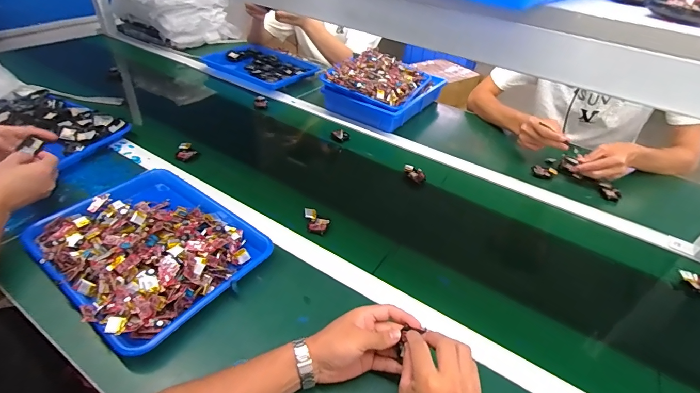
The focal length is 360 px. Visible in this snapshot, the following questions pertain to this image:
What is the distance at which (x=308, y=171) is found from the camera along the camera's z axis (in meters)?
1.642

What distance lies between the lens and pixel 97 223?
22.96 inches

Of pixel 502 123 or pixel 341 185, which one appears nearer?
pixel 502 123

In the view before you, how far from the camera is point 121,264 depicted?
499 millimetres

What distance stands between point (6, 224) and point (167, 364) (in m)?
0.370

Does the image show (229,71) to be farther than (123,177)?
Yes

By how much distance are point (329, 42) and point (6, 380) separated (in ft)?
3.511

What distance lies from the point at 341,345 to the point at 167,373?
241mm

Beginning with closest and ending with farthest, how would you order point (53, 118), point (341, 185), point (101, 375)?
point (101, 375), point (53, 118), point (341, 185)

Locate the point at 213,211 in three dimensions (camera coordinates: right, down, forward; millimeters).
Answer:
(-236, 26, 630)

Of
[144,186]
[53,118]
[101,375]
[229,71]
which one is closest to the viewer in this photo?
[101,375]

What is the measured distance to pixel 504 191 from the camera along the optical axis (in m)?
1.130

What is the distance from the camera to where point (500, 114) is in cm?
100.4

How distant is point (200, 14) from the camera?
1.253m

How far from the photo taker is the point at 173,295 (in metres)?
0.489

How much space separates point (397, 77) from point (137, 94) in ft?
3.537

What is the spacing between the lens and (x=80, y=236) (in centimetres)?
55.6

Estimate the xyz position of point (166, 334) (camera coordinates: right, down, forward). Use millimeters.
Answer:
(-232, 174, 460)

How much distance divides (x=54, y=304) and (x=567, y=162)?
99.1 cm

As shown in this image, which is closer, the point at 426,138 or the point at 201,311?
the point at 201,311

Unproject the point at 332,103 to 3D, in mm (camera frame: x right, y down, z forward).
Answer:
(-47, -253, 987)

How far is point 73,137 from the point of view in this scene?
773mm

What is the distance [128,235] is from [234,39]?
1.072m
